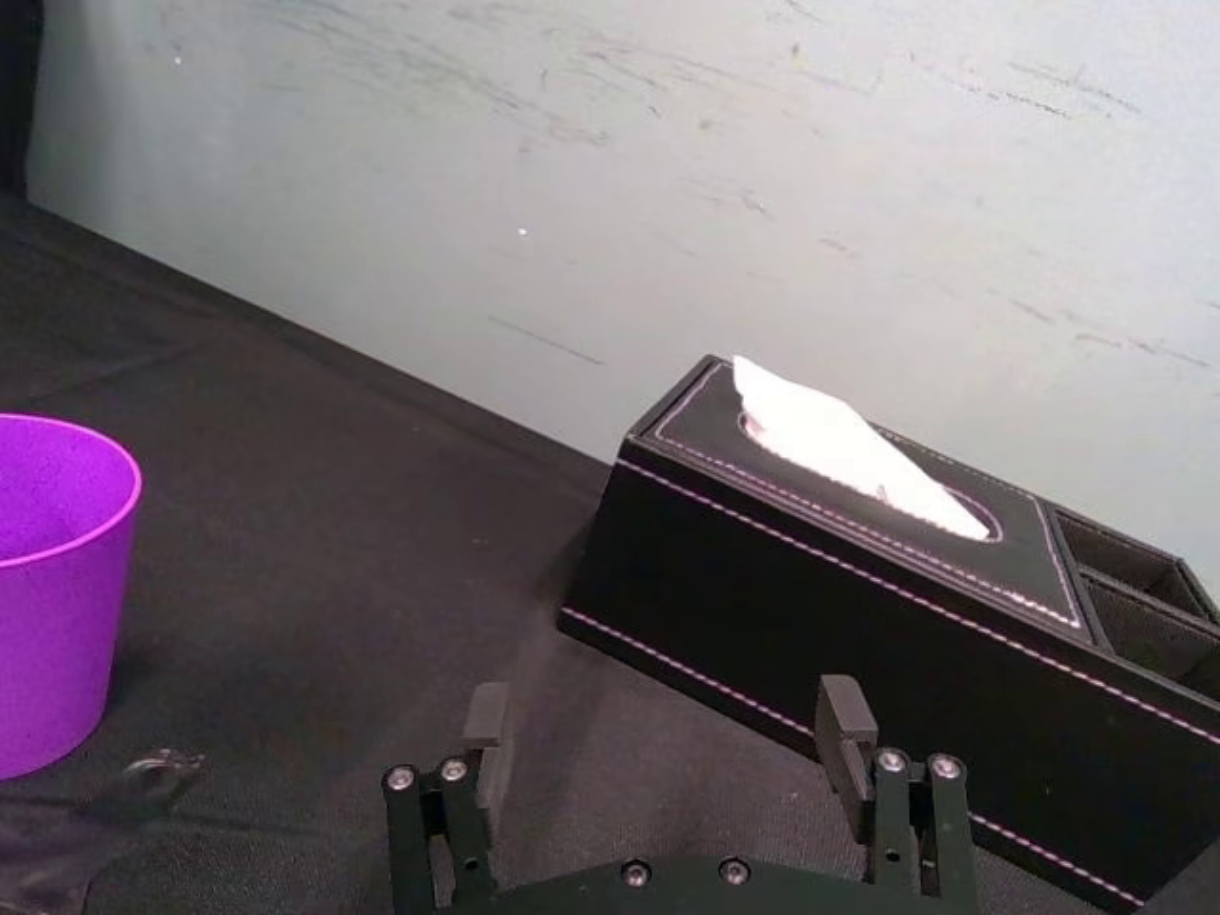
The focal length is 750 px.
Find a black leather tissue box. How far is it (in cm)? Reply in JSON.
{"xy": [860, 591], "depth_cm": 25.9}
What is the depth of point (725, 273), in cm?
63.4
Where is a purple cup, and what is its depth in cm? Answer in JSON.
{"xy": [56, 588], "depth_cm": 16.9}
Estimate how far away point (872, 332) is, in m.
0.612
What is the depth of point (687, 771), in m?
0.271
